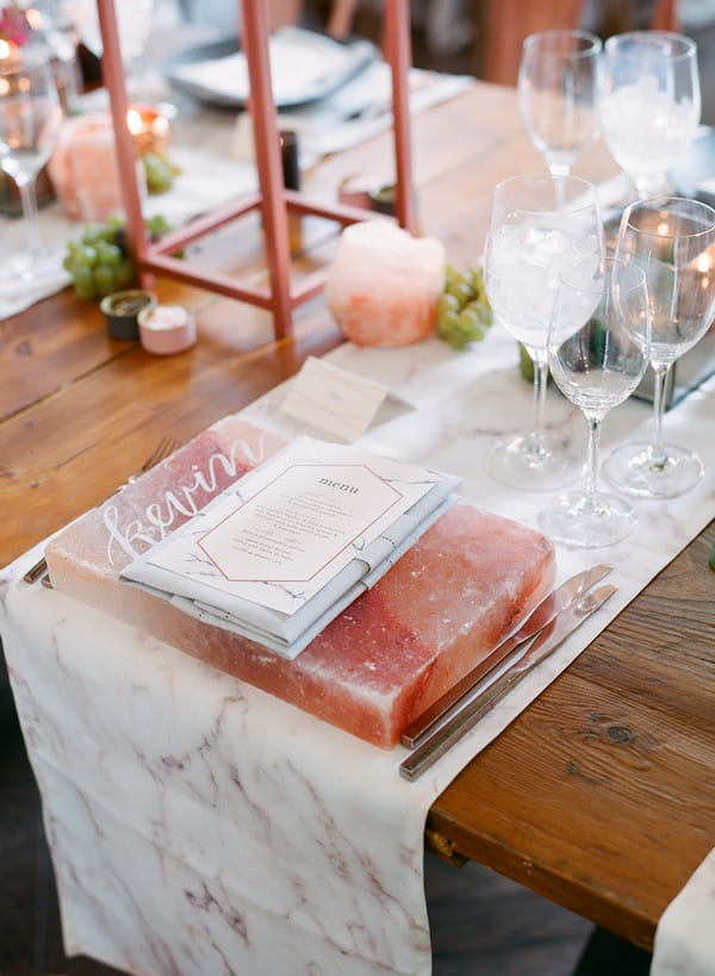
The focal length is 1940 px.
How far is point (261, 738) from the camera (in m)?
1.096
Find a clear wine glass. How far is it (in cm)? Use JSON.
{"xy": [528, 294], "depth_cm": 122.5}
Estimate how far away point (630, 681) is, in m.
1.107
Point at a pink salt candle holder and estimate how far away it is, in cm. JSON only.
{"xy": [385, 284], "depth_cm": 139.8}
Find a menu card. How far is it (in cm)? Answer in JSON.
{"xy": [293, 542], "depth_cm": 112.9}
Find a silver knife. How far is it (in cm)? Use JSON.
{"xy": [504, 683], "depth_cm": 109.8}
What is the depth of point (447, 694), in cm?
109.2
